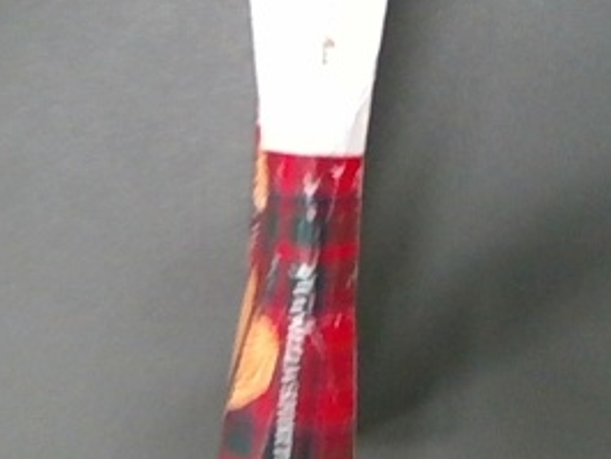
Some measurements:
Question: How much distance separates the camera from the point at (8, 448)? Tell me briefly.
Answer: Around 35.3 cm.

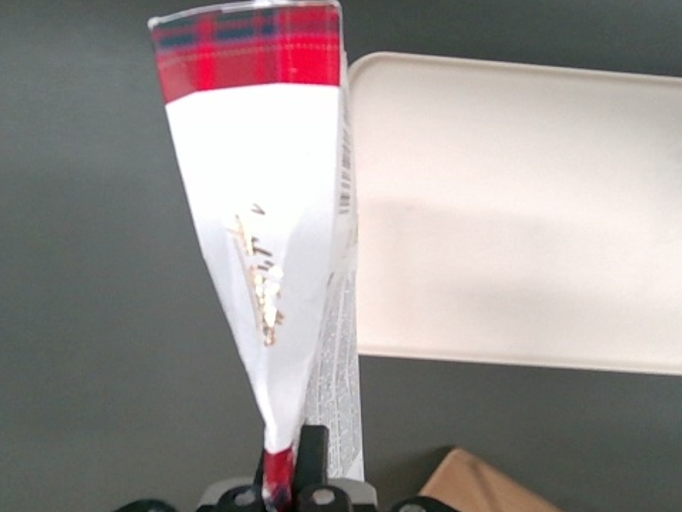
Question: How much distance separates the camera from the point at (411, 231)? Tell me briefly.
Answer: Around 50.6 cm.

